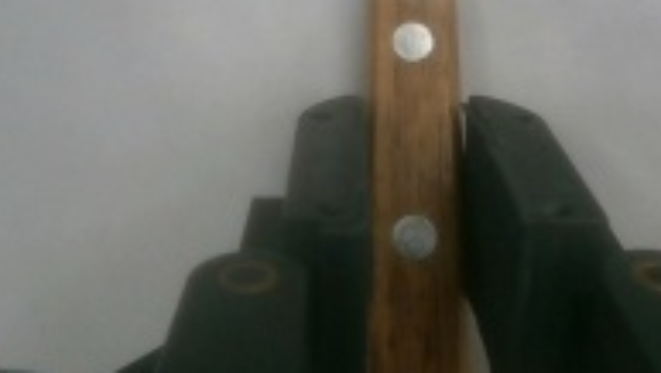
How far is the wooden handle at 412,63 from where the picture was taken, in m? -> 0.092
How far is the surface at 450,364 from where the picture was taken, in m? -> 0.084
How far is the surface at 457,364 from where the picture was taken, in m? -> 0.084
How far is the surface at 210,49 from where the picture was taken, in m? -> 0.115
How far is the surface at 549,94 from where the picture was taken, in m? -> 0.114
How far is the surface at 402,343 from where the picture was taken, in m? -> 0.084
